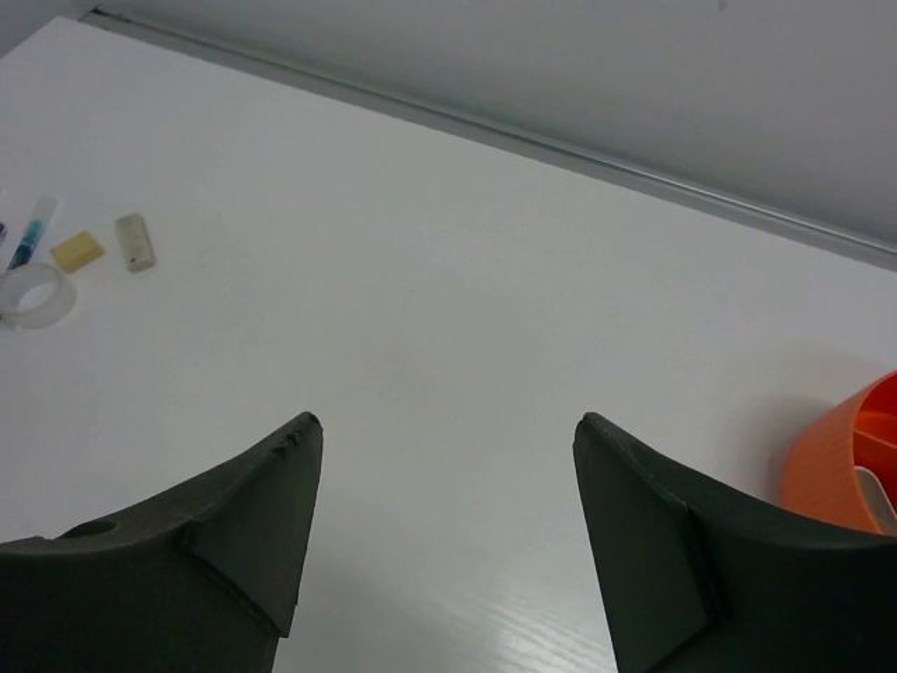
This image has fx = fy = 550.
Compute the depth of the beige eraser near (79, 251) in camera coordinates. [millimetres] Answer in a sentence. In camera coordinates, the beige eraser near (79, 251) has a depth of 448 mm.
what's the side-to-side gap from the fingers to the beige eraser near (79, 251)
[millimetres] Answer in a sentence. The horizontal offset in the image from the tool tip to the beige eraser near (79, 251) is 305 mm left.
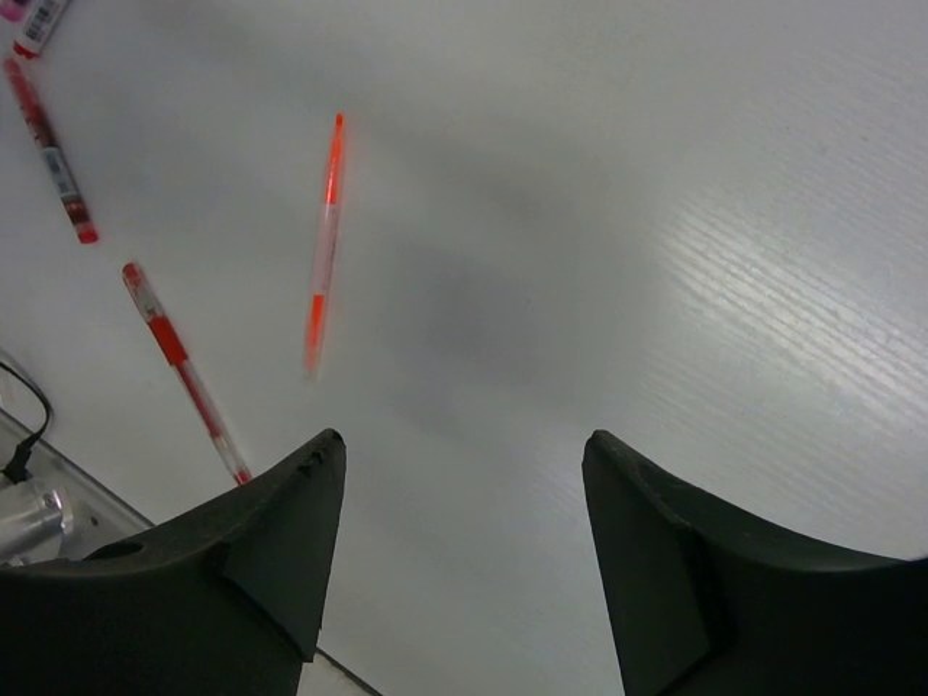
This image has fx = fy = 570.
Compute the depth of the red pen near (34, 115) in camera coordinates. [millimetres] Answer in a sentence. In camera coordinates, the red pen near (34, 115) has a depth of 333 mm.
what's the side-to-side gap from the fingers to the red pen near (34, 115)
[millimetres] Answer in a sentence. The horizontal offset in the image from the tool tip to the red pen near (34, 115) is 254 mm left.
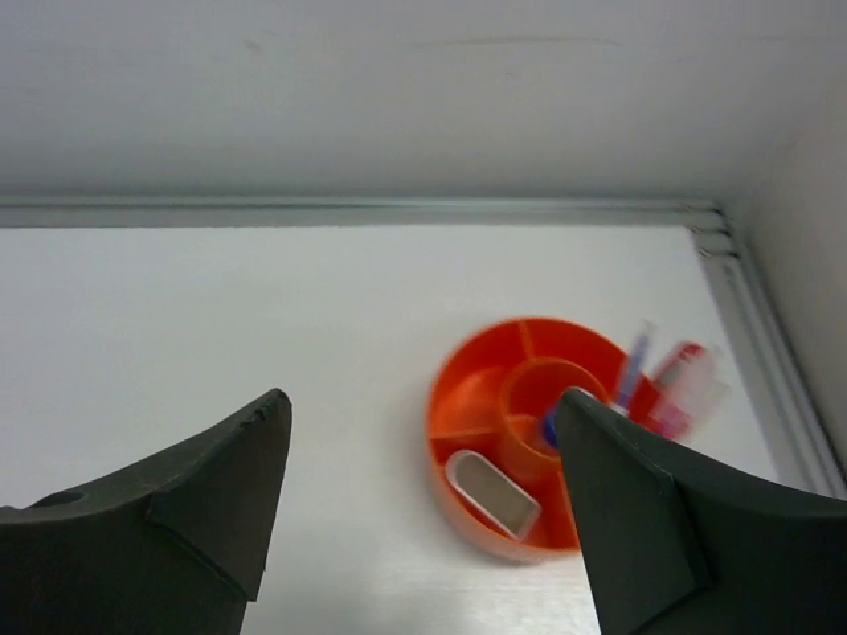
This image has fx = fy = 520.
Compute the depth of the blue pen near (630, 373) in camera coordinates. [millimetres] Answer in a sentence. In camera coordinates, the blue pen near (630, 373) has a depth of 306 mm.
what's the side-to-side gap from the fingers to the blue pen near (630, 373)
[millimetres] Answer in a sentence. The horizontal offset in the image from the tool tip to the blue pen near (630, 373) is 121 mm right.
